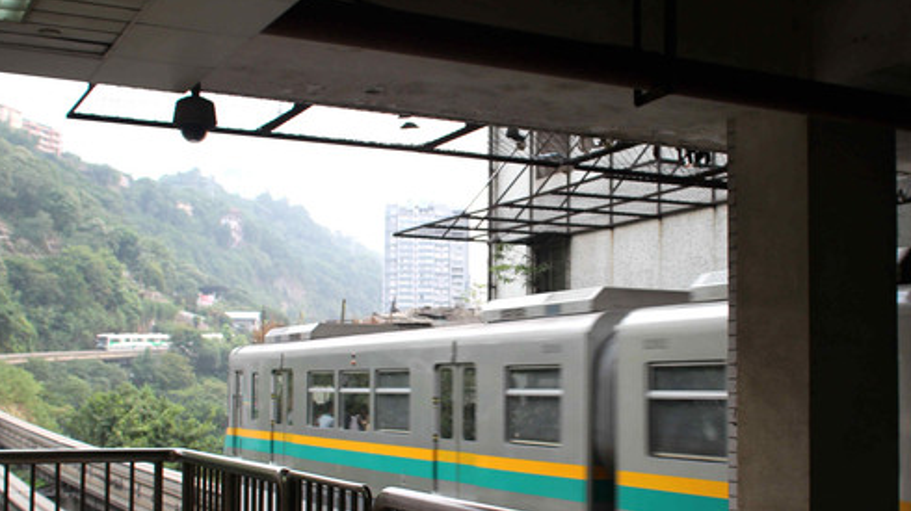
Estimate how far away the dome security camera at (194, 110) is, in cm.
559.0
